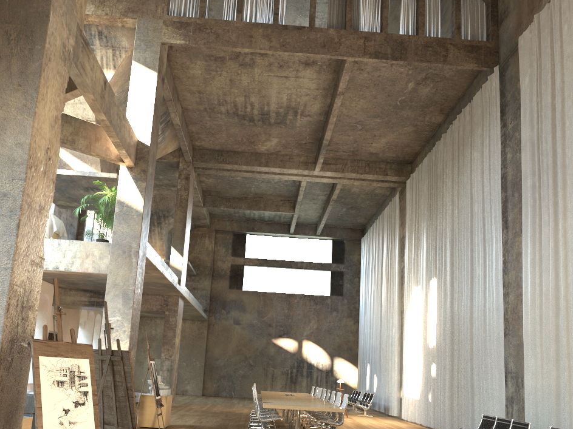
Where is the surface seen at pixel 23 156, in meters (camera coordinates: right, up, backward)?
(-2.31, 0.50, -4.77)

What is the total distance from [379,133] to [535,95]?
24.7 ft

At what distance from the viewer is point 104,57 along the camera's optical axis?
539 inches

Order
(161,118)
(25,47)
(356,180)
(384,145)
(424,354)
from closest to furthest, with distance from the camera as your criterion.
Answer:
(25,47) → (424,354) → (161,118) → (384,145) → (356,180)

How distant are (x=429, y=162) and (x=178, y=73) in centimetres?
820

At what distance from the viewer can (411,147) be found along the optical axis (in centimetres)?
1897

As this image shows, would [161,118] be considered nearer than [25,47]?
No

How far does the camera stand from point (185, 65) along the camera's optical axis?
14912mm

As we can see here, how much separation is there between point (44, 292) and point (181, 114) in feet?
23.5

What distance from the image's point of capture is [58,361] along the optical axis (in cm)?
445

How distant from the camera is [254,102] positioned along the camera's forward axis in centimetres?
1659

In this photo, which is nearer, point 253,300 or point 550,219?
point 550,219

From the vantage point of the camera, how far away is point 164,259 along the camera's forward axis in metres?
25.8

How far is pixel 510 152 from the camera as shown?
12.1 metres

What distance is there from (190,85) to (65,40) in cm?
1048

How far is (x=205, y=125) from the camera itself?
18.2 m

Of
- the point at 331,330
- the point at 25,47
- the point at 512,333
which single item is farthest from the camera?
the point at 331,330

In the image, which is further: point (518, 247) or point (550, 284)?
point (518, 247)

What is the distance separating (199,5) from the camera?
1369 cm

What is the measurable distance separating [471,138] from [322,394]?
310 inches

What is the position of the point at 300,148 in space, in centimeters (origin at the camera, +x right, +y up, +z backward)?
(50, 232, -1962)

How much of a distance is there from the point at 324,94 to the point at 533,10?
19.2 feet

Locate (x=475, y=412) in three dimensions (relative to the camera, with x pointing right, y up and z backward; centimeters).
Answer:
(440, -459, -1200)
